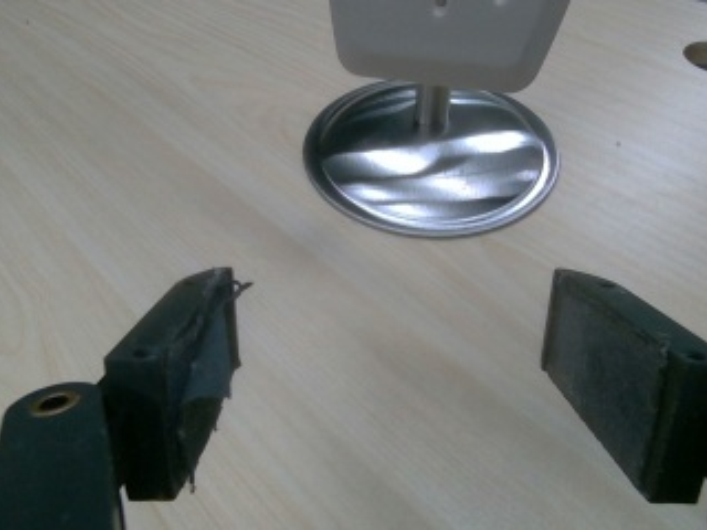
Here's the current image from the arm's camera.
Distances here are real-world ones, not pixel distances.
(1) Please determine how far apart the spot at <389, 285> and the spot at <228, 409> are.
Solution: approximately 0.089 metres
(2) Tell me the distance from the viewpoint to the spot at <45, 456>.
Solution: approximately 0.054 metres
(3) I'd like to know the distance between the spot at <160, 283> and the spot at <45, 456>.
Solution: approximately 0.185 metres
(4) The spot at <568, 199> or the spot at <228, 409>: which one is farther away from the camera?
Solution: the spot at <568, 199>
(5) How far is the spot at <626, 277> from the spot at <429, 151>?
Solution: approximately 0.118 metres
